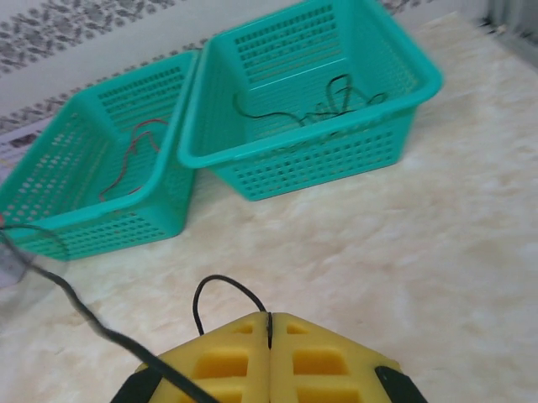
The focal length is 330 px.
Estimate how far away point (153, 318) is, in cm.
34.6
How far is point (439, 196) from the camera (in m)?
0.332
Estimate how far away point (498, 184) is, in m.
0.320
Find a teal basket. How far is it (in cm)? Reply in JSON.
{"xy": [328, 128], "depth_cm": 29.1}
